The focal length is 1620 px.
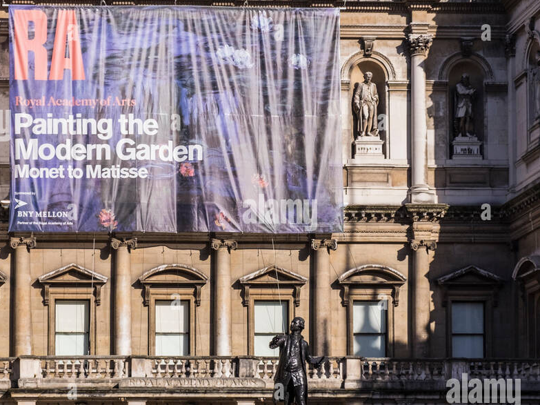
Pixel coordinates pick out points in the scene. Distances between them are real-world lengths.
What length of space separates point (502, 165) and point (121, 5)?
12493 millimetres

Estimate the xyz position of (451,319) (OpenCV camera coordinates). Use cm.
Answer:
(543, 351, 4852)

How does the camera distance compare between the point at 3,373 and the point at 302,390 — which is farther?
the point at 3,373

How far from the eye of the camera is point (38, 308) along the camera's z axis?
1884 inches

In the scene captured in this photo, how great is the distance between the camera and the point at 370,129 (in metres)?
49.5

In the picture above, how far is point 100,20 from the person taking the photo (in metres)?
48.5

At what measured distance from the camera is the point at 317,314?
4808 centimetres

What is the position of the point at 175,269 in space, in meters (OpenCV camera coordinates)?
(-2.79, 1.98, 48.01)

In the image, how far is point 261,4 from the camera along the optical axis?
162 feet

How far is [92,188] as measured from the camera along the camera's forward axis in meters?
47.7

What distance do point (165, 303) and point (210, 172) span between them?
4.14 m

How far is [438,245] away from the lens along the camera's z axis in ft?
160

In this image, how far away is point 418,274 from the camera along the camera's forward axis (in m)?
48.4

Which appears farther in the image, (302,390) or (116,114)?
(116,114)

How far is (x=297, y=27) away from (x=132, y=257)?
27.6 ft

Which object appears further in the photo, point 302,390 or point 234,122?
point 234,122

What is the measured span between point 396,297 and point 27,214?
11207mm

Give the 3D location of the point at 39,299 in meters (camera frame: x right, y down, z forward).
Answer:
(-6.79, 2.87, 47.89)

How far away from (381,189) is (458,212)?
2409 millimetres

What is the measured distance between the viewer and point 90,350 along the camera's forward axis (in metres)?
47.6

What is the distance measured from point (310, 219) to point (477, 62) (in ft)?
23.7
